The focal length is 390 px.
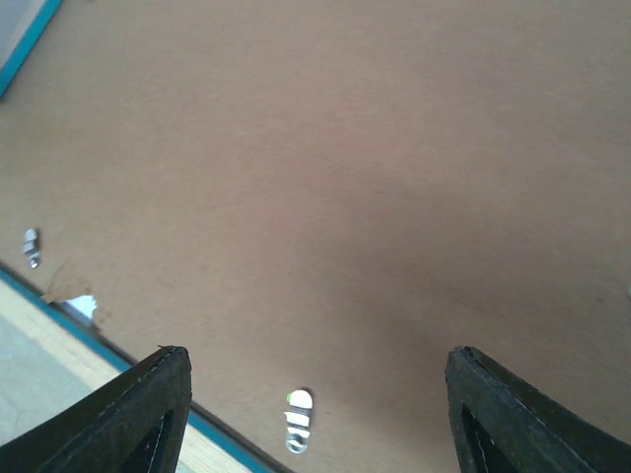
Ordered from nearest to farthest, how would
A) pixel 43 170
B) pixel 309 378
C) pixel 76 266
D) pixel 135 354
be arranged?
pixel 309 378, pixel 135 354, pixel 76 266, pixel 43 170

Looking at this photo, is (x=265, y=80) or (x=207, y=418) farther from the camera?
(x=265, y=80)

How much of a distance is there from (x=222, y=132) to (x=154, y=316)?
102mm

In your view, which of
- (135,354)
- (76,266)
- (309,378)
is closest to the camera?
(309,378)

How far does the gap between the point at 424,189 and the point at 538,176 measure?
45 millimetres

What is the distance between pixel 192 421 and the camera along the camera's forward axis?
0.164 metres

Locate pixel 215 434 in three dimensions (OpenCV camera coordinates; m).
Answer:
(-0.042, 0.084, 0.162)

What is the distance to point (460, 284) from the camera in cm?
15.3

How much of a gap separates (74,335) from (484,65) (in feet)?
0.796

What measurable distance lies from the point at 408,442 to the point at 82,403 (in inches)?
4.64

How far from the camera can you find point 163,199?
0.682 ft

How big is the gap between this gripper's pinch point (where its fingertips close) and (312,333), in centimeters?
7.0

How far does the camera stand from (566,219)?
147mm

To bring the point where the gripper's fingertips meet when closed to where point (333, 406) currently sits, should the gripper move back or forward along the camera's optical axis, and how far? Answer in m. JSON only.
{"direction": "forward", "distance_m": 0.059}

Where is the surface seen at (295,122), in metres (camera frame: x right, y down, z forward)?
(-0.010, -0.057, 0.196)

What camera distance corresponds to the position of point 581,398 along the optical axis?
13.3cm

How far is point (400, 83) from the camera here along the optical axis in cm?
18.5

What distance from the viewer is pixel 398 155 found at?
0.175 m

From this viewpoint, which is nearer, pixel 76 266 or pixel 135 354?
pixel 135 354

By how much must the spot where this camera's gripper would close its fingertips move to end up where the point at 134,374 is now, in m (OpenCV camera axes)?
(-0.037, -0.005, -0.019)

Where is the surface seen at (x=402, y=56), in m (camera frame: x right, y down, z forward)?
(0.043, -0.087, 0.188)

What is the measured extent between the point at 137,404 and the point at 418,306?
0.374 ft

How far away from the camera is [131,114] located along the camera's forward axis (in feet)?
0.765

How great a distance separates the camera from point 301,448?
0.154 metres

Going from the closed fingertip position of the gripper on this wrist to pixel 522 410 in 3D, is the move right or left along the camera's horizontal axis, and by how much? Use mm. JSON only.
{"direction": "right", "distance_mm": 34}

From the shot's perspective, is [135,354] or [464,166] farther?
[135,354]

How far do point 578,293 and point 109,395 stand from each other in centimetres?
15.1
